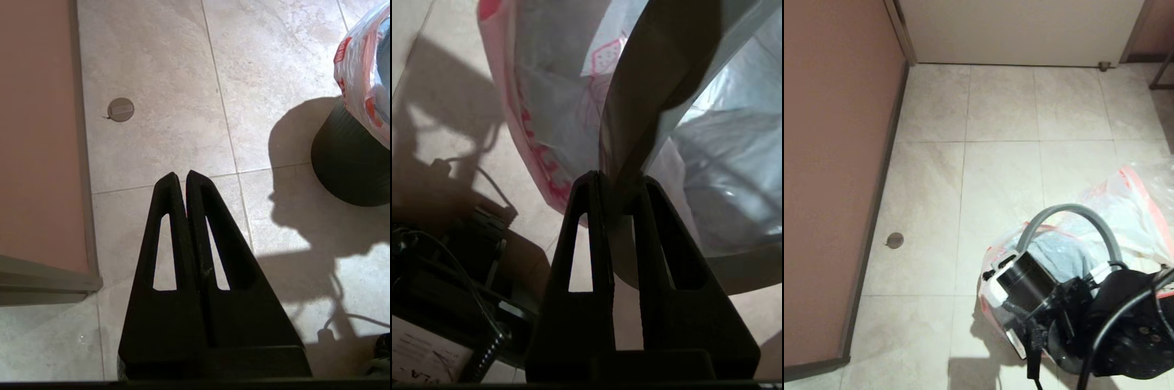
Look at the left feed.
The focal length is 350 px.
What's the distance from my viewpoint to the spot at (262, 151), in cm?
about 75.9 cm

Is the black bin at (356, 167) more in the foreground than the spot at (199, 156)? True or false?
true

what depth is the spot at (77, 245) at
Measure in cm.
about 54.3 cm

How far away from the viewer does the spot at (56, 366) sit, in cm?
about 60.3 cm

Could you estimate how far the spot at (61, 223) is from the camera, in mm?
about 471 mm

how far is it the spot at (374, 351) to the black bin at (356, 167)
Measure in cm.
about 31.5 cm

